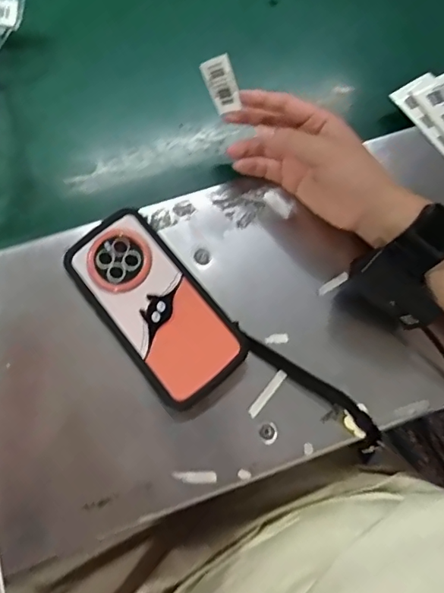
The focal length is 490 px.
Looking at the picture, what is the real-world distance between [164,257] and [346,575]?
250 millimetres

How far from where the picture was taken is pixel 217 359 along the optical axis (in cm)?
40.3

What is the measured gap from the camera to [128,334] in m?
0.40

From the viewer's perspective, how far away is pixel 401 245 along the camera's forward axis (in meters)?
0.41

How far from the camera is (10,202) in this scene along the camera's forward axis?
45.5 centimetres

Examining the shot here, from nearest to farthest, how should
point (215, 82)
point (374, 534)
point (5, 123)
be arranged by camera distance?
point (374, 534) < point (215, 82) < point (5, 123)

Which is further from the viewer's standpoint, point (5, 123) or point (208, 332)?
point (5, 123)

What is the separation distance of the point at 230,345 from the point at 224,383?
0.100ft

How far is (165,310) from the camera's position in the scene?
40.8 centimetres

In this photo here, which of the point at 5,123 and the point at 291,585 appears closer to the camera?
the point at 291,585

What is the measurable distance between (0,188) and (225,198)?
223 millimetres

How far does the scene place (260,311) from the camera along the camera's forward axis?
1.433 ft

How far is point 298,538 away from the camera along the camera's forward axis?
1.390ft

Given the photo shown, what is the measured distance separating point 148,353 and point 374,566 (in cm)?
20.1

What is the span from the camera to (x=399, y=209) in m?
0.41

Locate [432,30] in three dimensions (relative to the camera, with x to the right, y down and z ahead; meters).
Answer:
(0.477, -0.608, 1.101)

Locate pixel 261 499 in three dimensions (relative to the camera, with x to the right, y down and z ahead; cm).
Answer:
(3.0, 16.8, 45.5)

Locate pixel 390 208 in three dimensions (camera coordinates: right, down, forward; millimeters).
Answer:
(134, -73, 409)

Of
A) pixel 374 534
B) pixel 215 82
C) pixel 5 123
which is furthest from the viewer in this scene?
pixel 5 123

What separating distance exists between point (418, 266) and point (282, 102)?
0.17m

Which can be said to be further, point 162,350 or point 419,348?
point 419,348

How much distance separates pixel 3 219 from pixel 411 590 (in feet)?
1.37

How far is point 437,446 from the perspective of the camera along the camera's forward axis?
81.5cm
